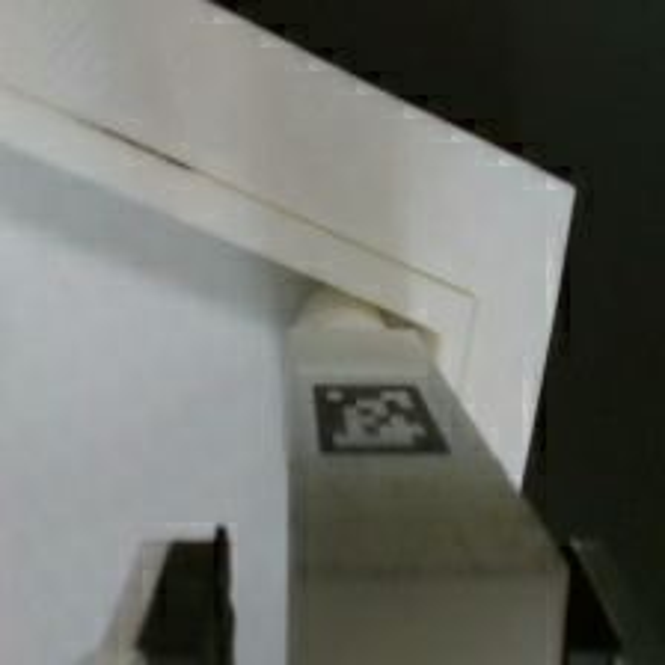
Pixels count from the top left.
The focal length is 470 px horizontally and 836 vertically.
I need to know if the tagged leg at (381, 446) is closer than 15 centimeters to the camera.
Yes.

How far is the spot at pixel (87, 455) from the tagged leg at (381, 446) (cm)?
10.3

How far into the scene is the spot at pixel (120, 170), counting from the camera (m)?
0.104

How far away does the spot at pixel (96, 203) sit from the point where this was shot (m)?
0.129

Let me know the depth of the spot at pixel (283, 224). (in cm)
10.8

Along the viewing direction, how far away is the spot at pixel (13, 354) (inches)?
5.2

